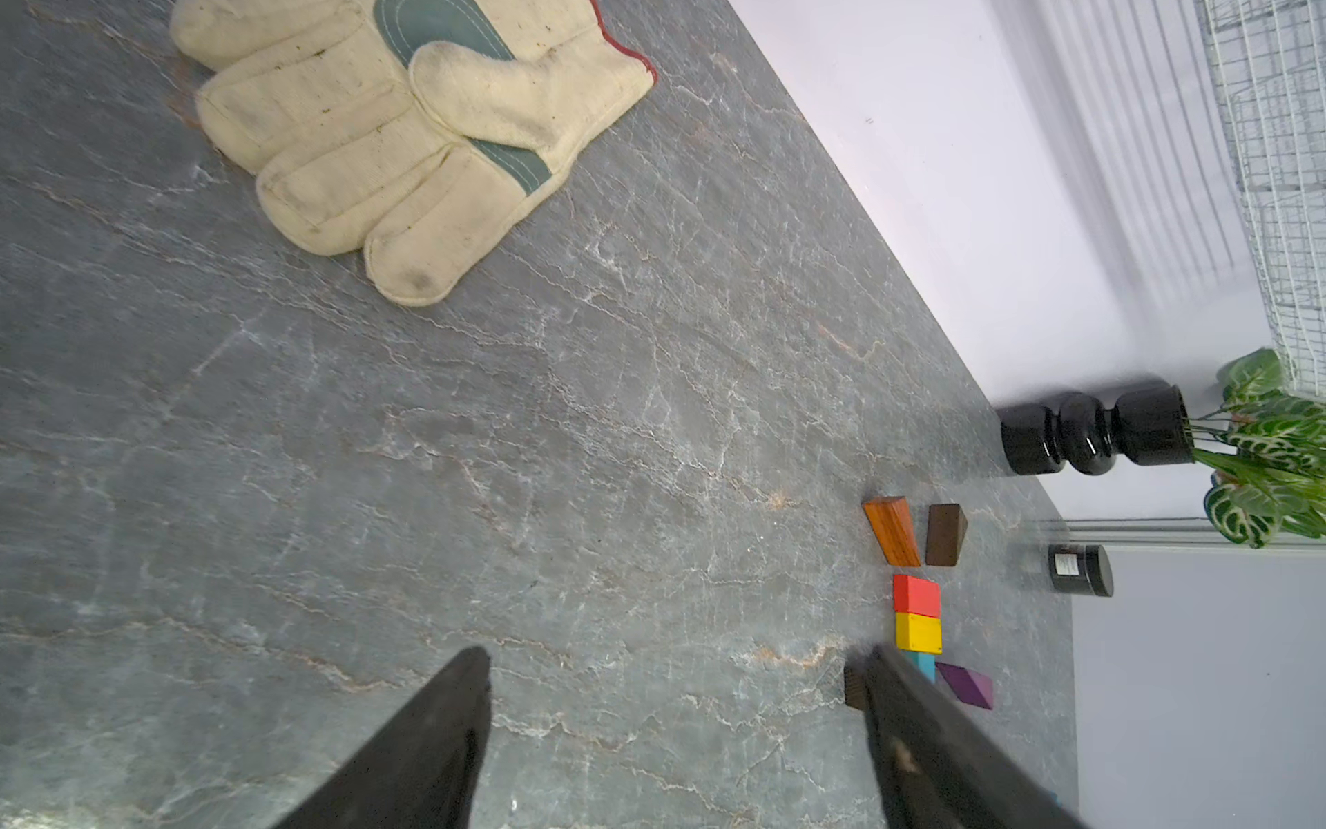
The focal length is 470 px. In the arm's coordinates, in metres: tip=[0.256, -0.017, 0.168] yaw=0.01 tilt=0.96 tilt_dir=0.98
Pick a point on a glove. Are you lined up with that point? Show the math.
Glove: pixel (401, 144)
Going straight down, the gripper lands at: (453, 605)
Error right in the image ≈ -0.050 m
Error up in the image ≈ 0.196 m
Image right, in the arm's axes = (cos(yaw), sin(yaw)) = (cos(0.01), sin(0.01)) = (1.000, 0.010)
Image up, in the arm's axes = (-sin(yaw), cos(yaw)) = (-0.010, 1.000)
Move = error right * image right + error up * image up = -0.050 * (1.000, 0.010) + 0.196 * (-0.010, 1.000) = (-0.052, 0.196) m
Goal = tip + move = (0.256, -0.017) + (-0.052, 0.196) = (0.204, 0.179) m
Distance to move = sqrt((-0.052)^2 + 0.196^2) = 0.203 m
Lined up (within 0.02 m)? 0.203 >= 0.02, so no
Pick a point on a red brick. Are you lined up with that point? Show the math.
Red brick: pixel (917, 594)
Going straight down, the gripper lands at: (453, 605)
Error right in the image ≈ 0.397 m
Error up in the image ≈ -0.016 m (as if seen from straight overhead; perspective puts the point's pixel above the landing spot)
Image right, in the arm's axes = (cos(yaw), sin(yaw)) = (cos(0.01), sin(0.01)) = (1.000, 0.010)
Image up, in the arm's axes = (-sin(yaw), cos(yaw)) = (-0.010, 1.000)
Move = error right * image right + error up * image up = 0.397 * (1.000, 0.010) + (-0.016) * (-0.010, 1.000) = (0.397, -0.012) m
Goal = tip + move = (0.256, -0.017) + (0.397, -0.012) = (0.653, -0.029) m
Distance to move = sqrt(0.397^2 + (-0.012)^2) = 0.397 m
Lined up (within 0.02 m)? 0.397 >= 0.02, so no
